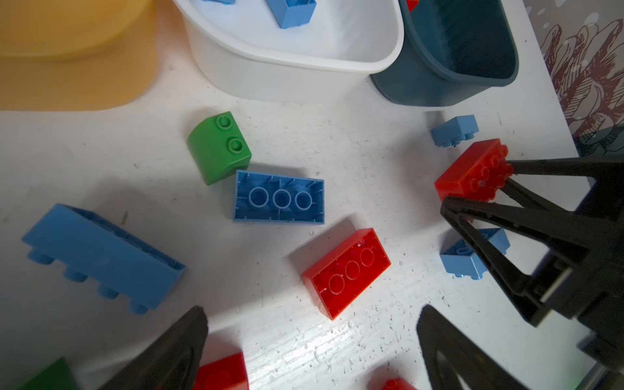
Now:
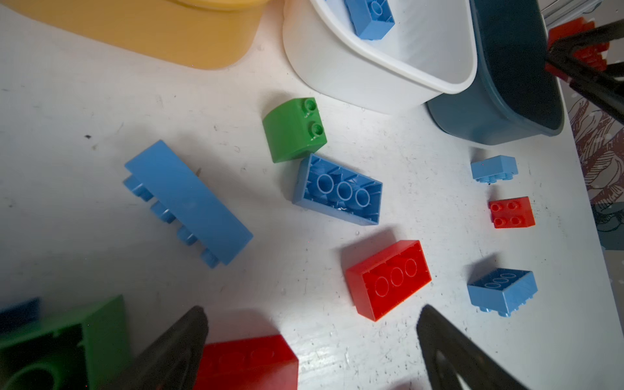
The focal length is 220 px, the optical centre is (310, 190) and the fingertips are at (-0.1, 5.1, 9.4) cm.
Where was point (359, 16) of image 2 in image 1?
[277, 6]
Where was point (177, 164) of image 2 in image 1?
[80, 224]
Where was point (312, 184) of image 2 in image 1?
[247, 200]
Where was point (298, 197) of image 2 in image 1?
[232, 217]
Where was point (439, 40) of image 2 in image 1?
[367, 12]
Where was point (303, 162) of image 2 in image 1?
[236, 178]
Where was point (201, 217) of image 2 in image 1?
[118, 270]
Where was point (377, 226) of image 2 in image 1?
[331, 221]
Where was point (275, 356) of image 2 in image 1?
[229, 377]
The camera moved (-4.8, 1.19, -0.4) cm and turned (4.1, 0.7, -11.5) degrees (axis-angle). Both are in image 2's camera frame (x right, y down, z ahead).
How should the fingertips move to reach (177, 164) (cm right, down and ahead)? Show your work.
In image 1: (80, 224)
Lens distortion: small
Without the rotation = (80, 224) rotated by (-4.1, -0.7, 11.5) degrees = (69, 193)
Disparity in x = 69 − 177 = -108 px
Pixels from centre = 69 − 310 = -241 px
Depth = (focal length × move right − pixels from centre × move ahead) / disparity = (220 × (-4.8) − (-241) × (-0.4)) / (-108) = (-1056 − 96.4) / (-108) = -1152.4 / (-108) = 10.7 cm
Right of the camera = (x − centre x) × depth / focal length = (177 − 310) × 10.7 / 220 = -6.5 cm
Down from the camera = (y − centre y) × depth / focal length = (164 − 190) × 10.7 / 220 = -1.3 cm
From the fingertips = (right, down, depth) − fingertips = (-6.5, -1.3, 10.7) − (-0.1, 5.1, 9.4) = (-6.4, -6.4, 1.3) cm
Between the fingers? no
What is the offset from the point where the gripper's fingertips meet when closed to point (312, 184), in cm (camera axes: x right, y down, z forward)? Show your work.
In image 1: (247, 200)
Lens distortion: small
Without the rotation = (247, 200) rotated by (-4.1, -0.7, 11.5) degrees = (242, 203)
Disparity in x = 242 − 312 = -70 px
Pixels from centre = 242 − 310 = -68 px
Depth = (focal length × move right − pixels from centre × move ahead) / disparity = (220 × (-4.8) − (-68) × (-0.4)) / (-70) = (-1056 − 27.2) / (-70) = -1083.2 / (-70) = 15.5 cm
Right of the camera = (x − centre x) × depth / focal length = (312 − 310) × 15.5 / 220 = 0.1 cm
Down from the camera = (y − centre y) × depth / focal length = (184 − 190) × 15.5 / 220 = -0.4 cm
From the fingertips = (right, down, depth) − fingertips = (0.1, -0.4, 15.5) − (-0.1, 5.1, 9.4) = (0.2, -5.5, 6.1) cm
Between the fingers? no
